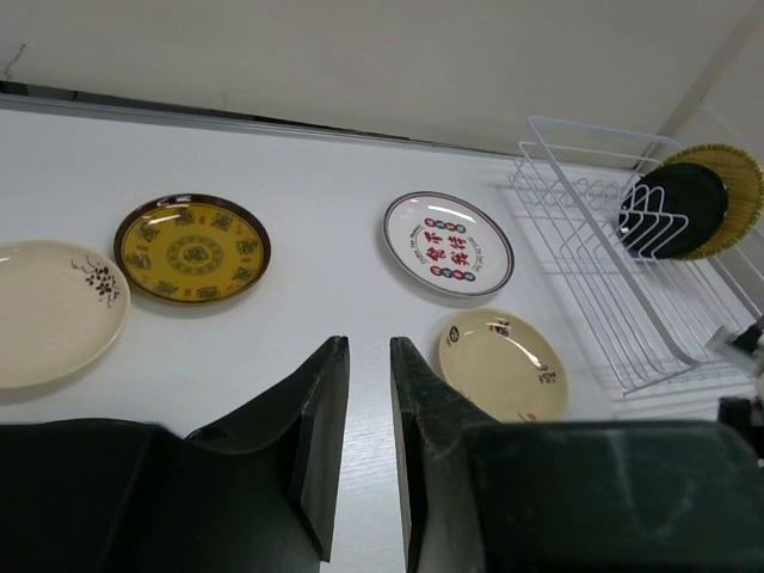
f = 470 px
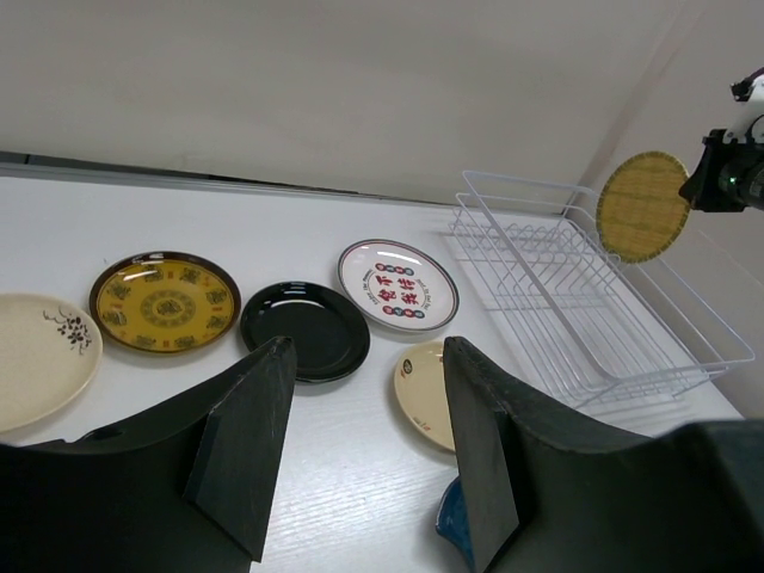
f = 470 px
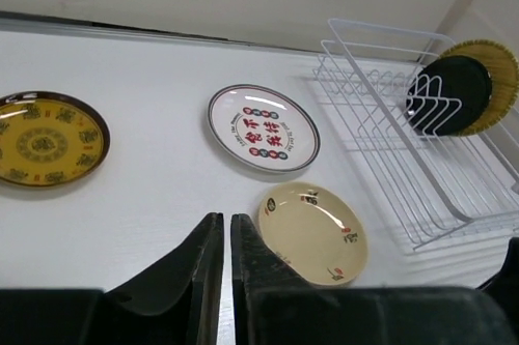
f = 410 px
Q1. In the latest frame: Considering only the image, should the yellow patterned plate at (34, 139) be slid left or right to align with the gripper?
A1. Right.

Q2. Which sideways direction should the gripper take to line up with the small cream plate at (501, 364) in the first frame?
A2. Right.

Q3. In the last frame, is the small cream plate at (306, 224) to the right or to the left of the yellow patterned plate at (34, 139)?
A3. Right.

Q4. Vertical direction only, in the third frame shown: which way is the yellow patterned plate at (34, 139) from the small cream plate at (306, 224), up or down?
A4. Up.

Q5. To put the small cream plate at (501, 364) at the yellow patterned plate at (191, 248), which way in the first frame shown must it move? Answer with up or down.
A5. Up.

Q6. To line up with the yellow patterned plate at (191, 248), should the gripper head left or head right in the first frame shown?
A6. Left.

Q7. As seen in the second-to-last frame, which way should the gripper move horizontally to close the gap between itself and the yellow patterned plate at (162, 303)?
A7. Left.

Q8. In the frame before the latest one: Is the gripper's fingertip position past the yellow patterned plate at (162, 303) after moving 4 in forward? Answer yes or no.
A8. No.

